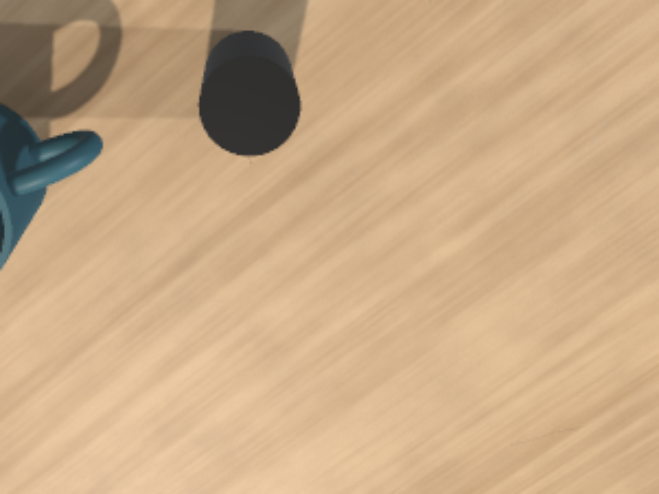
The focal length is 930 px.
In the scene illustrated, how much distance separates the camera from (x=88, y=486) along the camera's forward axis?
0.50m

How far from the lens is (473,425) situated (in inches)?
19.92

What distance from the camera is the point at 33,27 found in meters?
0.41

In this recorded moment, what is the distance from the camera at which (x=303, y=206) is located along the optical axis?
45.1 centimetres

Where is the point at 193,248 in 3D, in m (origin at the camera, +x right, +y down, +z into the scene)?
(-0.067, 0.001, 0.454)

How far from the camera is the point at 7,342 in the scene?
18.24 inches

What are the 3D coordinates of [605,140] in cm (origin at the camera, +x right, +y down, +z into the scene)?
(13.0, -5.0, 45.3)

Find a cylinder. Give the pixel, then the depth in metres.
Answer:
(248, 95), 0.363 metres

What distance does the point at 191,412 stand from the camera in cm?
48.8

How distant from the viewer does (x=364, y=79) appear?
0.43 m

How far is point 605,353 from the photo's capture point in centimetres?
49.6

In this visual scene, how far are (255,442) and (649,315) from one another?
216 mm
